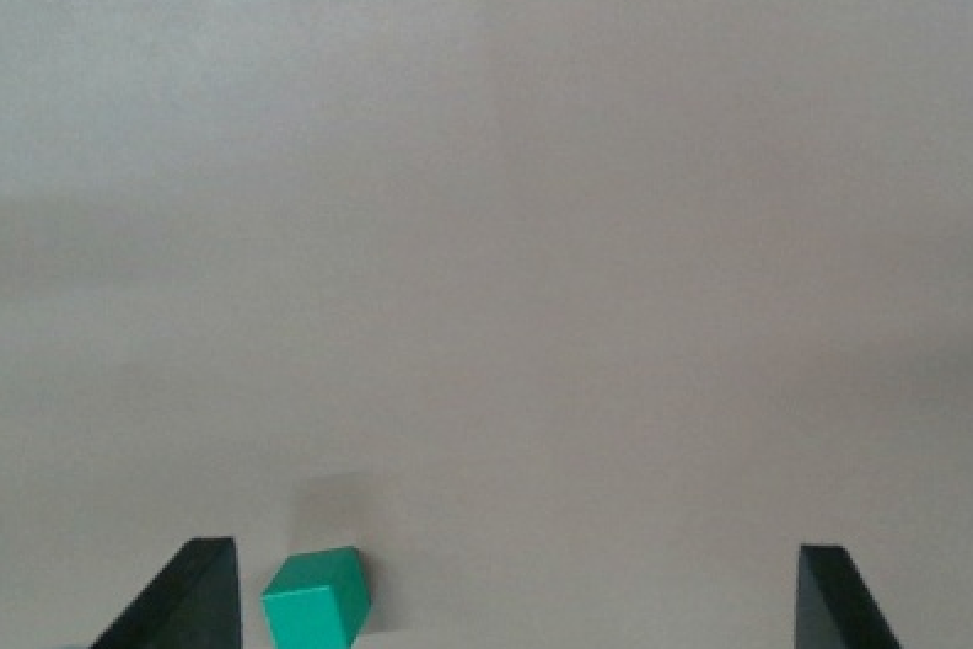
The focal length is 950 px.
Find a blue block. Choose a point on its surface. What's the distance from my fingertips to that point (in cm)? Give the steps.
Where the fingertips would meet: at (528, 569), depth ≈ 16.4 cm
Blue block: at (315, 601), depth ≈ 60.0 cm
Ahead = object depth - fingertip depth = 60.0 - 16.4 = 43.6 cm
Right of the fingertips ≈ -16.4 cm
Down from the fingertips ≈ 18.0 cm
Straight-line distance = √(ahead² + right² + down²) = √(43.6² + (-16.4)² + 18.0²) = 49.9 cm
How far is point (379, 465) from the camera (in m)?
0.634
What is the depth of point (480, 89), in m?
0.588
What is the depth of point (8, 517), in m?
0.657
